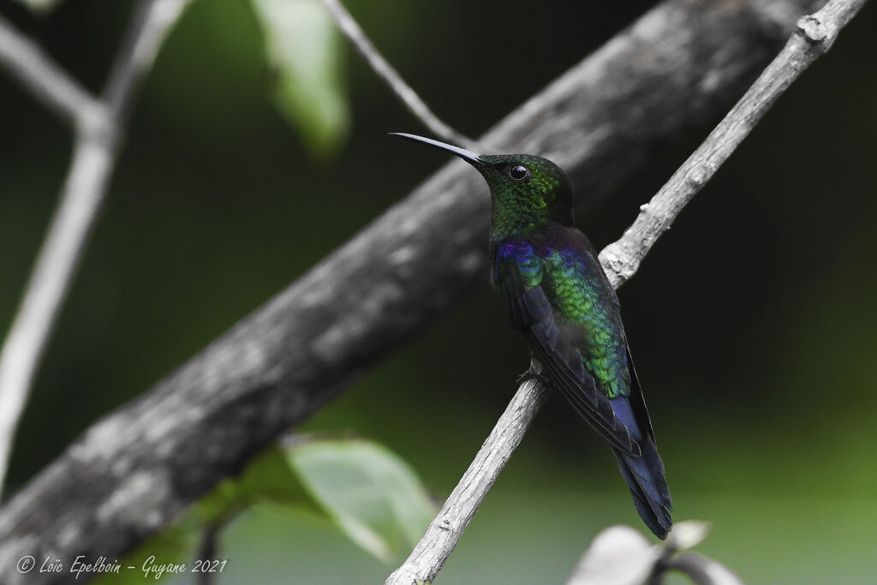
Input: What is the distance between the camera and the blurred leaf at pixel [366, 492] in millimetres? A rough figure will do. Return JSON.
Output: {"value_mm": 355}
Input: How far off is the spot at [333, 457] from whoever took this picture in millimetres? A rough figure will do. Return JSON.
Output: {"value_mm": 360}
Input: does the camera sit more than 700 millimeters from the spot at [641, 86]
Return JSON.
Output: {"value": false}
Input: In this picture, how far from the camera is the hummingbird at pixel [568, 315] in millimetres? A rough figure will do. Return JSON.
Output: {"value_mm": 259}
Input: Not the pixel distance, the real one: how far is the hummingbird at pixel [568, 315] from the blurred leaf at pixel [366, 492] in millimetres? A rough figure will do. Return JSON.
Output: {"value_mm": 115}
Input: Is the spot at [120, 104] less than 710 millimeters away from where the picture was taken? Return JSON.
Output: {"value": true}
